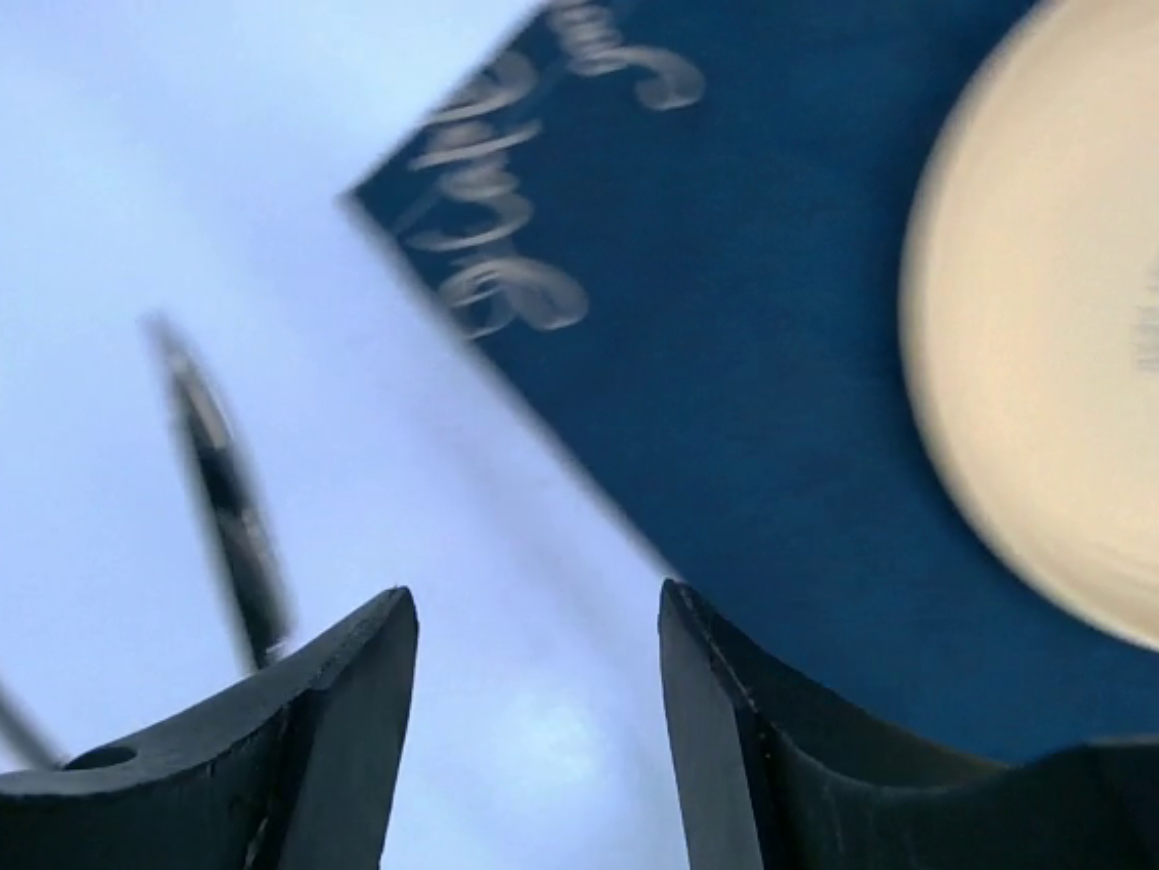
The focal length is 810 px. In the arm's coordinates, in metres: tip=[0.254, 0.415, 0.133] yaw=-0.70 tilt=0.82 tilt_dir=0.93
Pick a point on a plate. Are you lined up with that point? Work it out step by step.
Plate: at (1059, 267)
Where the gripper would land if lowered vertically: (574, 541)
Gap right in the image ≈ 0.135 m
Gap up in the image ≈ 0.076 m
Image right, in the arm's axes = (cos(yaw), sin(yaw)) = (cos(-0.70), sin(-0.70)) = (0.765, -0.644)
Image up, in the arm's axes = (-sin(yaw), cos(yaw)) = (0.644, 0.765)
Move = gap right * image right + gap up * image up = 0.135 * (0.765, -0.644) + 0.076 * (0.644, 0.765) = (0.152, -0.029) m
Goal = tip + move = (0.254, 0.415) + (0.152, -0.029) = (0.406, 0.386) m
Distance to move = sqrt(0.152^2 + (-0.029)^2) = 0.155 m
Lined up (within 0.02 m)? 0.155 >= 0.02, so no
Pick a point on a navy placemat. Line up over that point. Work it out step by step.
Navy placemat: at (654, 209)
Where the gripper would land if lowered vertically: (574, 541)
Gap right in the image ≈ 0.025 m
Gap up in the image ≈ 0.097 m
Image right, in the arm's axes = (cos(yaw), sin(yaw)) = (cos(-0.70), sin(-0.70)) = (0.765, -0.644)
Image up, in the arm's axes = (-sin(yaw), cos(yaw)) = (0.644, 0.765)
Move = gap right * image right + gap up * image up = 0.025 * (0.765, -0.644) + 0.097 * (0.644, 0.765) = (0.082, 0.058) m
Goal = tip + move = (0.254, 0.415) + (0.082, 0.058) = (0.336, 0.473) m
Distance to move = sqrt(0.082^2 + 0.058^2) = 0.100 m
Already lined up (within 0.02 m)? 0.100 >= 0.02, so no
